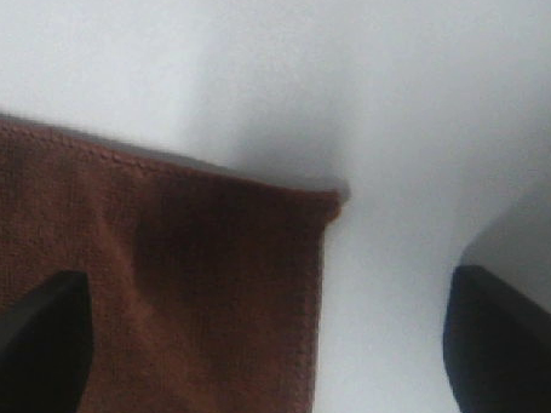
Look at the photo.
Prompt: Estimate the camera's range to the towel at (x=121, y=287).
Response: 14.2 centimetres

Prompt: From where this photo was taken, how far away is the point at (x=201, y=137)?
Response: 12.2 centimetres

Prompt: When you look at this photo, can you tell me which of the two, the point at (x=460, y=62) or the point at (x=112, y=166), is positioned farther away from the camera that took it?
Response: the point at (x=112, y=166)

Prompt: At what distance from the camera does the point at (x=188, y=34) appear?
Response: 11.5 centimetres

